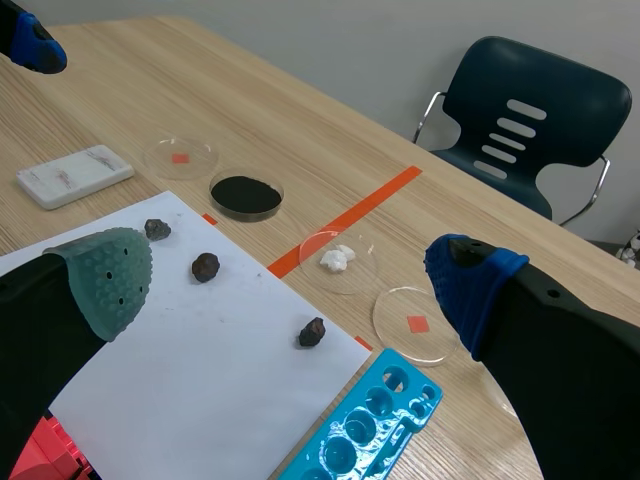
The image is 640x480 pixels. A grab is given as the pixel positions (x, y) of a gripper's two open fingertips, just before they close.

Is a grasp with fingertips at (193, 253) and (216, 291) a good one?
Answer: Yes

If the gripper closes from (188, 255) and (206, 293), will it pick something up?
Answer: Yes

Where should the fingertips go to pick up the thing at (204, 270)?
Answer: [[180, 271], [230, 270]]

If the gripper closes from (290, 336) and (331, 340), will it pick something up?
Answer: Yes

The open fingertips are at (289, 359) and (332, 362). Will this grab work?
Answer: No

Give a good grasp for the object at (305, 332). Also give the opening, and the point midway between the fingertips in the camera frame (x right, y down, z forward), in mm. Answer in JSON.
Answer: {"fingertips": [[290, 328], [332, 344]], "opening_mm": 41, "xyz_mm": [-14, 91, 361]}

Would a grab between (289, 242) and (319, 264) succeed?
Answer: No

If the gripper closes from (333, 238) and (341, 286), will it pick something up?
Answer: Yes

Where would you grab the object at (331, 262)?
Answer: [[318, 250], [357, 270]]

